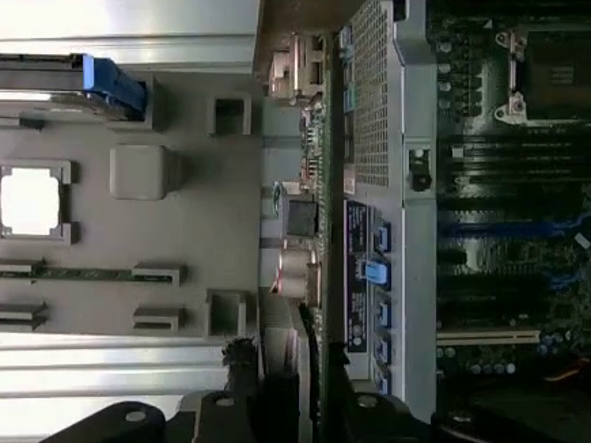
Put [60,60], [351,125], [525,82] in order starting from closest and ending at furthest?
[60,60] → [351,125] → [525,82]

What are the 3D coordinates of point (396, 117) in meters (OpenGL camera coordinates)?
(0.049, 0.051, -0.266)

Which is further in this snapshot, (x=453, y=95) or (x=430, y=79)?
(x=453, y=95)

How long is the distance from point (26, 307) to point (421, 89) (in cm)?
33.2

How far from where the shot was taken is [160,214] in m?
0.413

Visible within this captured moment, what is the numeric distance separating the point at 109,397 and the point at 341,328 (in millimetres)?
198

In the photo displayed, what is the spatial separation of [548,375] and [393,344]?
0.637 feet

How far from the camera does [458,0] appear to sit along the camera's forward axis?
0.397m

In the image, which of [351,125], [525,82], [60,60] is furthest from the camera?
[525,82]

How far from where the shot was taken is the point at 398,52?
0.856 feet

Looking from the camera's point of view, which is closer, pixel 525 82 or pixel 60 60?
pixel 60 60

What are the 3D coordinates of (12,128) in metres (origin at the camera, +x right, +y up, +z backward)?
(-0.214, 0.070, -0.387)

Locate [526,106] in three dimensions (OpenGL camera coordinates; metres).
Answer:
(0.173, 0.087, -0.412)

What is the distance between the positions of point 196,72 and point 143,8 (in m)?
0.065

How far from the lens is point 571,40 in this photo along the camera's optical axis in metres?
0.409

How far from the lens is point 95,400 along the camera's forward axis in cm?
43.1

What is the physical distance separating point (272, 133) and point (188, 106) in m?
0.069

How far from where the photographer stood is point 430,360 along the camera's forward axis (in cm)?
27.0

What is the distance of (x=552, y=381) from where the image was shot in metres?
0.422

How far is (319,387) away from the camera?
119 millimetres

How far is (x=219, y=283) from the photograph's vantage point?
0.423 metres

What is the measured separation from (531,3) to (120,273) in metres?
0.370

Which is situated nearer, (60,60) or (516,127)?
(60,60)
